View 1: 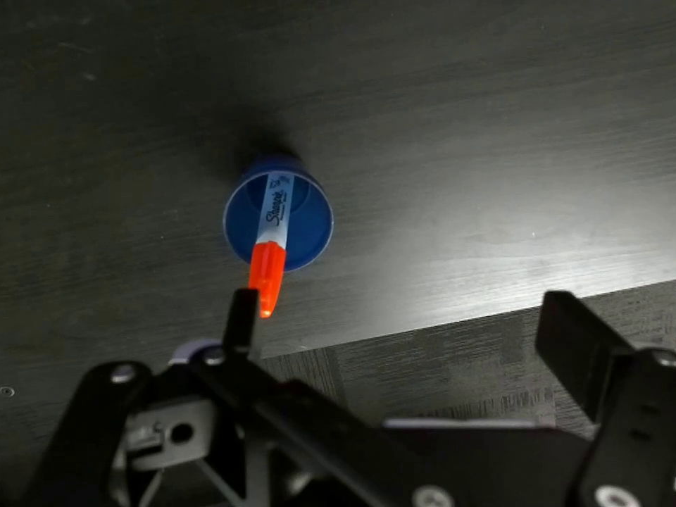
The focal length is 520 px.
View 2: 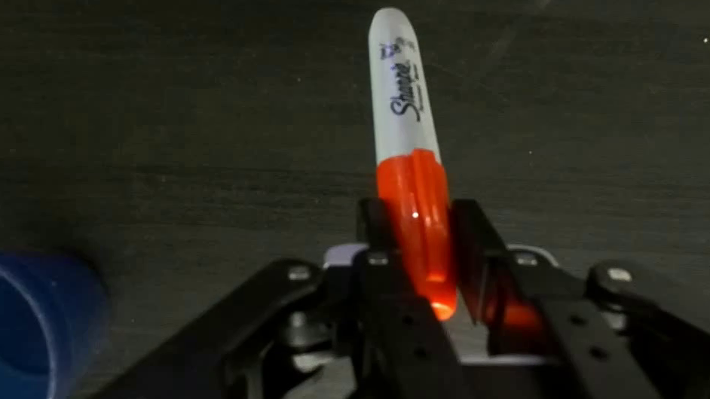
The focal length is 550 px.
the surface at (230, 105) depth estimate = 24.8 centimeters.
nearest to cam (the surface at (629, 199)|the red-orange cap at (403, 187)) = The red-orange cap at (403, 187).
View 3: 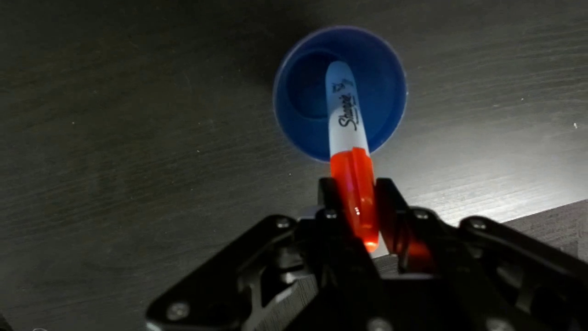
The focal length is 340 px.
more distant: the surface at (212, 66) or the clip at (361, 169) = The surface at (212, 66).
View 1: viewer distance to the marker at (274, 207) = 37.2 centimeters.
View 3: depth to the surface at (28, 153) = 25.7 centimeters.
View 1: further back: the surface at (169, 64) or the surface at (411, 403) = The surface at (411, 403).
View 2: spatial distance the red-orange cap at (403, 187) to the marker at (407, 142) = 1.7 centimeters.
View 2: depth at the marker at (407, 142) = 17.9 centimeters.
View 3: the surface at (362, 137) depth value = 18.0 centimeters.
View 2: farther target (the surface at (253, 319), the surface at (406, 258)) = The surface at (406, 258).
